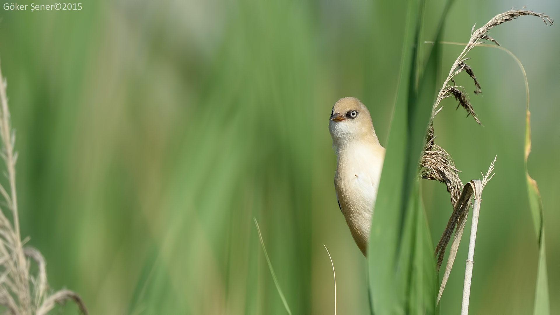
Say the depth of the dry reed plume at [444, 162]. [m]
0.238 m.

How far is the surface at [403, 158] from where the picture was taken? [m]
0.190 m.

what is distance between the dry reed plume at [444, 162] and the surface at [509, 133]
[m]
0.123 m.

Which object lies further away from the lens, the surface at [509, 133] or the surface at [278, 22]?
The surface at [509, 133].

